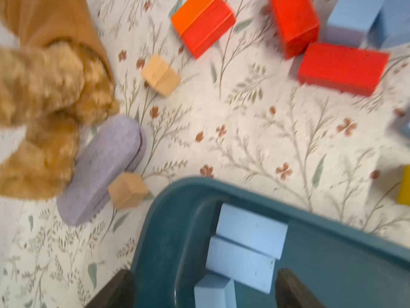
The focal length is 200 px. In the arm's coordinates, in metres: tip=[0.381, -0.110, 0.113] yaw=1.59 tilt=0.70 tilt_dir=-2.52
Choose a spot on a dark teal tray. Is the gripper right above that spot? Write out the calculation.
Dark teal tray: at (357, 266)
Spot straight below the gripper: (255, 233)
Error right in the image ≈ 0.076 m
Error up in the image ≈ -0.019 m
Image right, in the arm's axes = (cos(yaw), sin(yaw)) = (cos(1.59), sin(1.59)) = (-0.019, 1.000)
Image up, in the arm's axes = (-sin(yaw), cos(yaw)) = (-1.000, -0.019)
Move = error right × image right + error up × image up = 0.076 × (-0.019, 1.000) + (-0.019) × (-1.000, -0.019) = (0.018, 0.076) m
New position = tip + move = (0.381, -0.110) + (0.018, 0.076) = (0.399, -0.034) m
Distance to move = √(0.018² + 0.076²) = 0.078 m
Lined up (within 0.02 m)? 0.078 ≥ 0.02, so no
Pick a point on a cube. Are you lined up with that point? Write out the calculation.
Cube: at (214, 301)
Spot straight below the gripper: (255, 233)
Error right in the image ≈ -0.029 m
Error up in the image ≈ -0.049 m
Image right, in the arm's axes = (cos(yaw), sin(yaw)) = (cos(1.59), sin(1.59)) = (-0.019, 1.000)
Image up, in the arm's axes = (-sin(yaw), cos(yaw)) = (-1.000, -0.019)
Move = error right × image right + error up × image up = -0.029 × (-0.019, 1.000) + (-0.049) × (-1.000, -0.019) = (0.050, -0.028) m
New position = tip + move = (0.381, -0.110) + (0.050, -0.028) = (0.431, -0.138) m
Distance to move = √(0.050² + (-0.028)²) = 0.057 m
Lined up (within 0.02 m)? 0.057 ≥ 0.02, so no
